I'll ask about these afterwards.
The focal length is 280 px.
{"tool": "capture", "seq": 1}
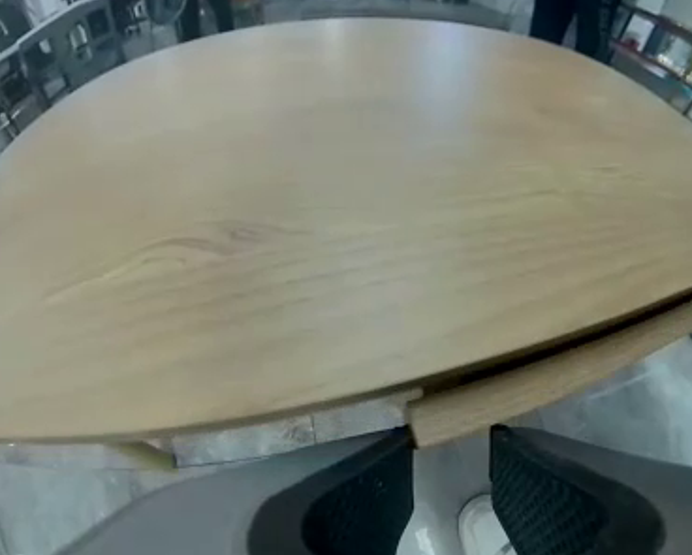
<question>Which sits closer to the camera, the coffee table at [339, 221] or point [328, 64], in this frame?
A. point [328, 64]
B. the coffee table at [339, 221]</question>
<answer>B</answer>
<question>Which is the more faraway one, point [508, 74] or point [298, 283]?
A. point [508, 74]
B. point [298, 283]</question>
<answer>A</answer>
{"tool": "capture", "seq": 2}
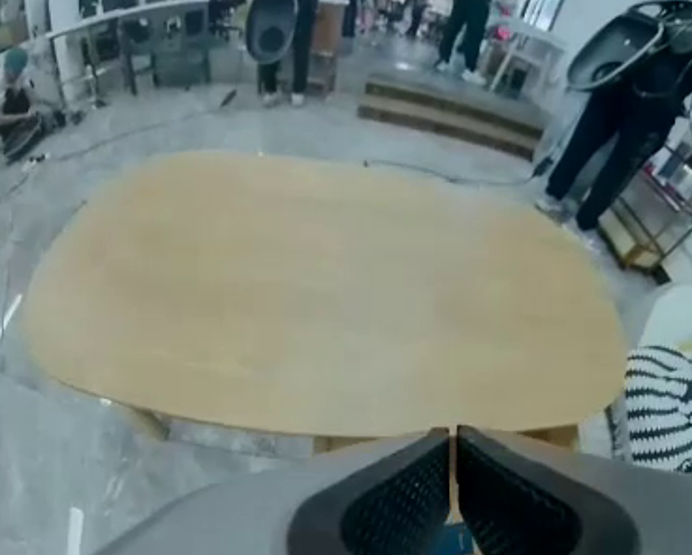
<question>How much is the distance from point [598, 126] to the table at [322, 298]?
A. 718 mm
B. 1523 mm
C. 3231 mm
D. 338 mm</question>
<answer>B</answer>
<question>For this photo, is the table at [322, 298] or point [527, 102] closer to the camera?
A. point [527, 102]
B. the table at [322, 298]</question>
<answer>B</answer>
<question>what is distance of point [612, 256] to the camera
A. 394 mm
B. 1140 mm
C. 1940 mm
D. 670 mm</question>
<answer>B</answer>
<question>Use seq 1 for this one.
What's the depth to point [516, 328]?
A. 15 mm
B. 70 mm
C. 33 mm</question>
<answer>B</answer>
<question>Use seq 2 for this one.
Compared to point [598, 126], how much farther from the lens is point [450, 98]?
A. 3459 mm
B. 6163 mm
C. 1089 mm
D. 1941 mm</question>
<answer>C</answer>
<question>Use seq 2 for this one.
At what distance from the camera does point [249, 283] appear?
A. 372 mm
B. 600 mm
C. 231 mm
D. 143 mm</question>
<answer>A</answer>
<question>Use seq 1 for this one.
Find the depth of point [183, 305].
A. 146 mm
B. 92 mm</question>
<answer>B</answer>
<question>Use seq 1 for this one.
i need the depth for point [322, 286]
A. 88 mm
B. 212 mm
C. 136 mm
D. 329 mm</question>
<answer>A</answer>
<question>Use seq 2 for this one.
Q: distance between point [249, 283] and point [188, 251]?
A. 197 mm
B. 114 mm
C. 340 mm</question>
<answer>B</answer>
